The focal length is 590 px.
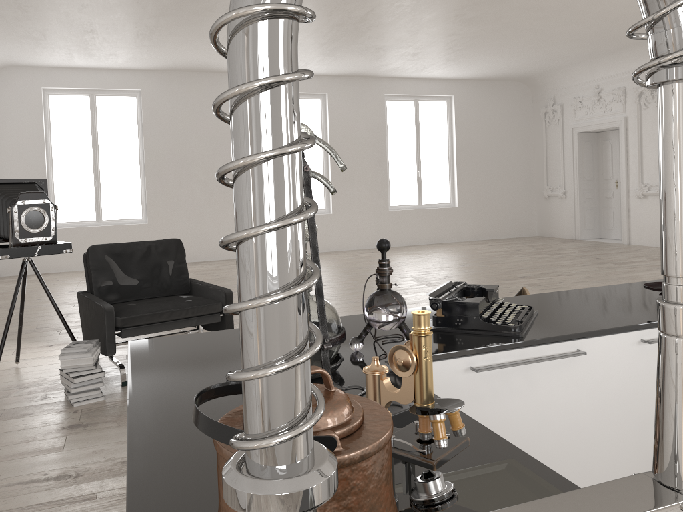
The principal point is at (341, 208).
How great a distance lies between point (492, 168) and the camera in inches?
560

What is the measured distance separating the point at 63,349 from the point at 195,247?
26.6ft

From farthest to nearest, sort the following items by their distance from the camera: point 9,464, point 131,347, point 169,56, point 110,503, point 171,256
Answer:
point 169,56, point 171,256, point 9,464, point 110,503, point 131,347

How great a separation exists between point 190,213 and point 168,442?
36.5ft

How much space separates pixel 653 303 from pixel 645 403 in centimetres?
43

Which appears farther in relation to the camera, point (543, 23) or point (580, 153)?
point (580, 153)

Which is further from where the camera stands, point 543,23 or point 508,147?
point 508,147

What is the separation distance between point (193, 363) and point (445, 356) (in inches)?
26.8

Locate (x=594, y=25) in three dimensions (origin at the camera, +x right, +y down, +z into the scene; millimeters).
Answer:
(4072, -2948, 9484)

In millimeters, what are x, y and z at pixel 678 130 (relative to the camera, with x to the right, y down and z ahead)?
(120, -28, 210)

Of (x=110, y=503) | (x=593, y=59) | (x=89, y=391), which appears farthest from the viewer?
(x=593, y=59)

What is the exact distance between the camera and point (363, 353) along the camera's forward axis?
1.62 metres

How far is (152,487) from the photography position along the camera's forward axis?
915 millimetres

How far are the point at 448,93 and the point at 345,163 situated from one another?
10.1 feet

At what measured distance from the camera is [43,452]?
3144 mm

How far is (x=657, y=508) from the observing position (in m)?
0.20

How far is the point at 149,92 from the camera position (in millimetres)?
11551

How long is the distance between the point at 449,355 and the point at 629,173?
1173cm

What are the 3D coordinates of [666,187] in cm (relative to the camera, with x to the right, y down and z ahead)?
(12, -1, 21)

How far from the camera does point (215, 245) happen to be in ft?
39.5

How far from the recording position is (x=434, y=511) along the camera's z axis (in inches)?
28.3

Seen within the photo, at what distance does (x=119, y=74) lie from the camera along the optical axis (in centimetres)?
1135

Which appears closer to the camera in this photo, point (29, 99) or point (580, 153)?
point (29, 99)
